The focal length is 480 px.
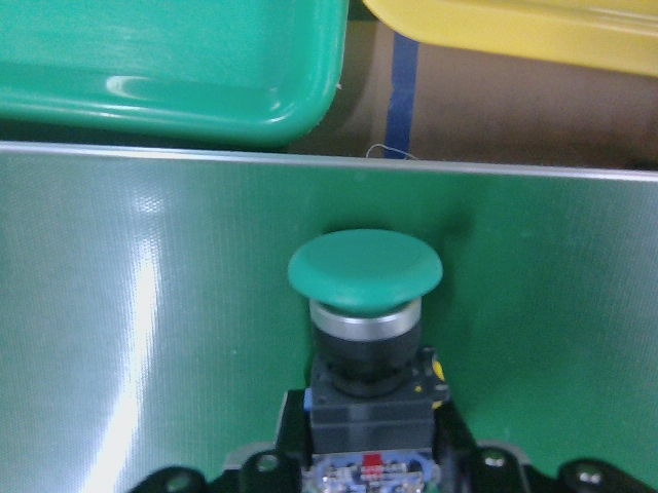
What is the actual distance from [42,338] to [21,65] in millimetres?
117

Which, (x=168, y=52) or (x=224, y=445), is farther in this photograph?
(x=168, y=52)

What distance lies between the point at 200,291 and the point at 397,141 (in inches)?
4.14

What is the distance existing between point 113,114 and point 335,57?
8.4 cm

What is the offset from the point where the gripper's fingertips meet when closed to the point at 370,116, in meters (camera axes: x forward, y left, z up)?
(0.038, -0.005, 0.112)

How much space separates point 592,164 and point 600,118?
1.9 cm

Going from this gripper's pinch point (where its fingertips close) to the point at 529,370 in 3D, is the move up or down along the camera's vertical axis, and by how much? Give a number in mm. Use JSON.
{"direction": "up", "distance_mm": 20}

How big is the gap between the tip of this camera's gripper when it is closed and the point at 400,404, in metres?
0.04

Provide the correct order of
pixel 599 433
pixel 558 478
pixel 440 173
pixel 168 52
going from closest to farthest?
pixel 558 478 → pixel 440 173 → pixel 599 433 → pixel 168 52

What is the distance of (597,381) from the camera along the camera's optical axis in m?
0.15

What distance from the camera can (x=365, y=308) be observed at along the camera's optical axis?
0.12 m

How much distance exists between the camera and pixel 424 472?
0.435 ft

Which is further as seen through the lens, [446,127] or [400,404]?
[446,127]

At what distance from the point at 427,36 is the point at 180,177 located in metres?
0.09

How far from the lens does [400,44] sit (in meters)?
0.19

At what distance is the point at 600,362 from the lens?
14.7 cm

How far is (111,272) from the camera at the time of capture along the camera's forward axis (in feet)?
0.47

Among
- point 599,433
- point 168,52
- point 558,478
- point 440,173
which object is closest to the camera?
point 558,478

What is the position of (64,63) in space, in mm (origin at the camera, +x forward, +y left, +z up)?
(194, 109, 76)

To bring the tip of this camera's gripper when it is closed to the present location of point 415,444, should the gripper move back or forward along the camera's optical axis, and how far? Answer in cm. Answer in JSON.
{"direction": "back", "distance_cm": 3.1}

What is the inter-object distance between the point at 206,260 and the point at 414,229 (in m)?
0.06

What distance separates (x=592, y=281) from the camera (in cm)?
14.1

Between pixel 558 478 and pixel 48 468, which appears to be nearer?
pixel 558 478

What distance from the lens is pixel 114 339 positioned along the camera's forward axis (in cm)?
14.9

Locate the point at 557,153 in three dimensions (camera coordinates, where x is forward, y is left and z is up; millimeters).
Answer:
(200, -95, 40)

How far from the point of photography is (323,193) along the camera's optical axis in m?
0.14

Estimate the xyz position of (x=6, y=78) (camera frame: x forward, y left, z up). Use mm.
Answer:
(184, 125, 66)
